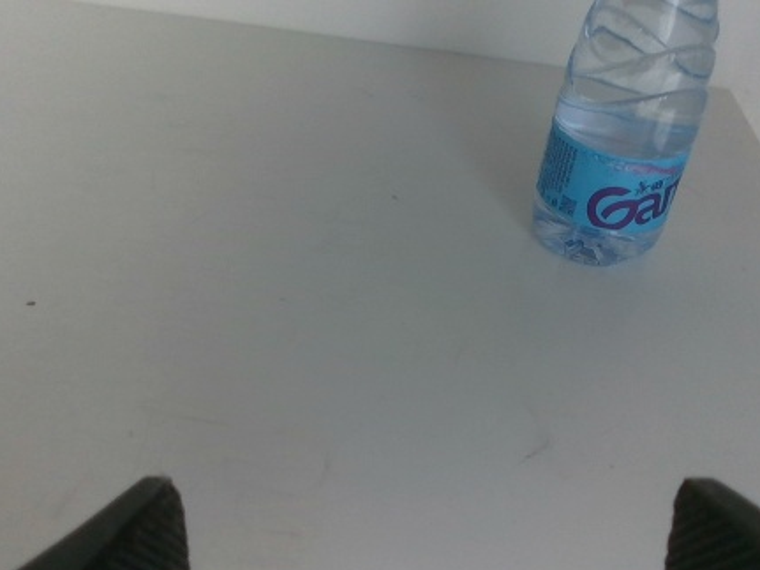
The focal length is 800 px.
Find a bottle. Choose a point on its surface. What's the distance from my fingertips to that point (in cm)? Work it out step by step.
Where the fingertips would meet: at (433, 529), depth ≈ 11.9 cm
Bottle: at (642, 59), depth ≈ 34.3 cm
Forward = object depth − fingertip depth = 34.3 − 11.9 = 22.4 cm
Right of the fingertips ≈ 10.2 cm
Down from the fingertips ≈ -14.2 cm
Distance = √(forward² + right² + down²) = √(22.4² + 10.2² + (-14.2)²) = 28.4 cm
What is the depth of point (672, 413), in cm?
32.9
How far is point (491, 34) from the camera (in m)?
0.593
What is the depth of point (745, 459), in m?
0.314
